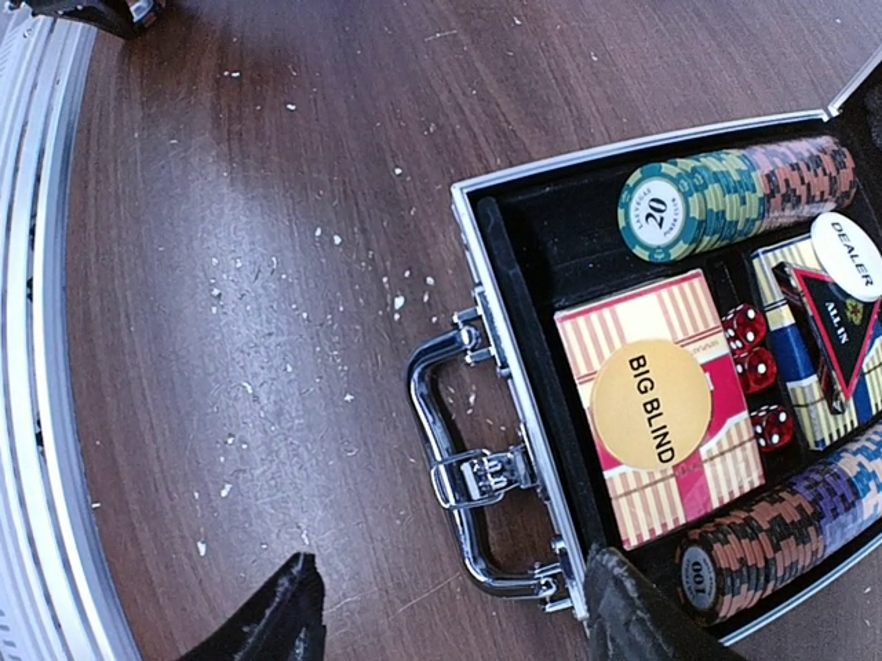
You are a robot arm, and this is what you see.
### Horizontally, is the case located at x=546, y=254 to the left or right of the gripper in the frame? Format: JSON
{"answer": "right"}

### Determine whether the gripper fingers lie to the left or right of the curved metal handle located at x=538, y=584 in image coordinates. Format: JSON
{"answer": "left"}

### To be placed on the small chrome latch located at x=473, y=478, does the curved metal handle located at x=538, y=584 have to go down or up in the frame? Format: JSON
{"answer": "up"}

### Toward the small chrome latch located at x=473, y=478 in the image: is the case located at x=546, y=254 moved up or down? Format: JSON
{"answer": "down"}

